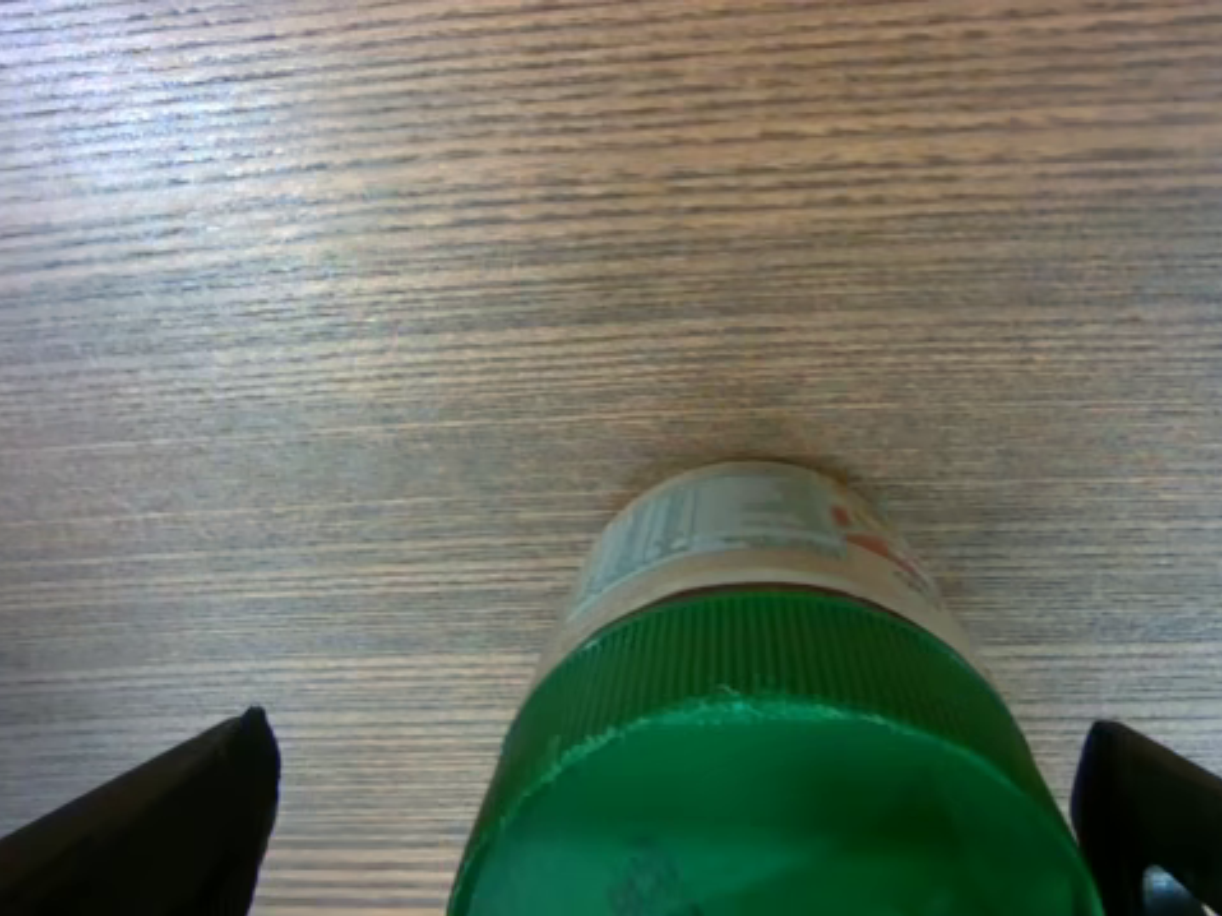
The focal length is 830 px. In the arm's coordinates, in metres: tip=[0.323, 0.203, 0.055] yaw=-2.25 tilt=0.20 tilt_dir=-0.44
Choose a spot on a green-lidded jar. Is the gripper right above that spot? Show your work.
Green-lidded jar: at (766, 766)
Where the gripper would land: (673, 761)
Gap right in the image ~ 0.009 m
Gap up in the image ~ 0.013 m
Image right, in the arm's axes = (cos(yaw), sin(yaw)) = (cos(-2.25), sin(-2.25)) = (-0.628, -0.778)
Image up, in the arm's axes = (-sin(yaw), cos(yaw)) = (0.778, -0.628)
Move = gap right * image right + gap up * image up = 0.009 * (-0.628, -0.778) + 0.013 * (0.778, -0.628) = (0.004, -0.015) m
New position = tip + move = (0.323, 0.203) + (0.004, -0.015) = (0.327, 0.188) m
Distance to move = sqrt(0.004**2 + (-0.015)**2) = 0.016 m
Lined up (within 0.02 m)? 0.016 < 0.02, so yes
